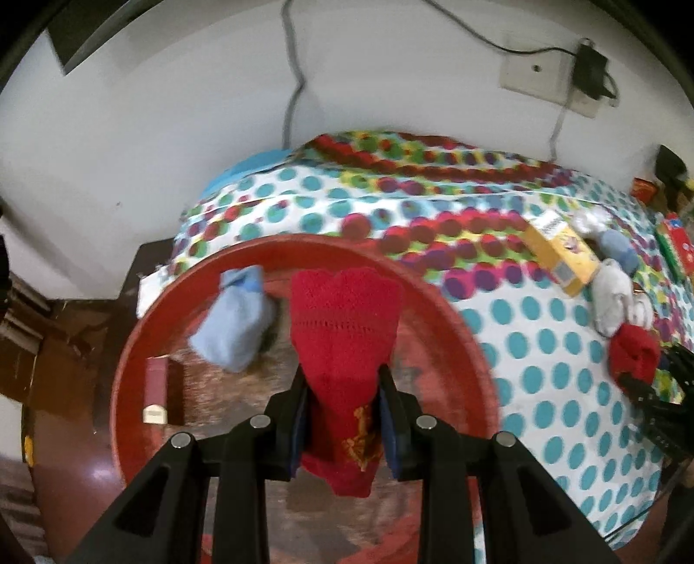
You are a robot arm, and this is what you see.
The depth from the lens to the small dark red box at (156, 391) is 18.0 cm.
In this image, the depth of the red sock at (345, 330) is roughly 10.0 cm.
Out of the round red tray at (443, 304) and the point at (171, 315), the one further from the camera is the point at (171, 315).
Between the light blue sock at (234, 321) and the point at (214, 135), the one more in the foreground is the light blue sock at (234, 321).
